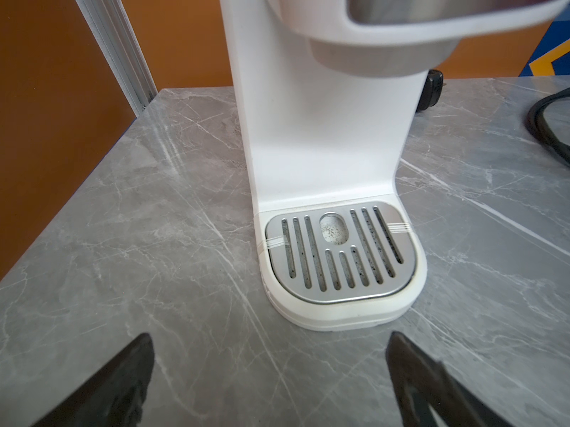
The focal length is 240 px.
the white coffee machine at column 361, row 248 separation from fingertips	9.8 cm.
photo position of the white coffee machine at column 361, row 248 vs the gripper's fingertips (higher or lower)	Higher.
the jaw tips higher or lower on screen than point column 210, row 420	Higher.
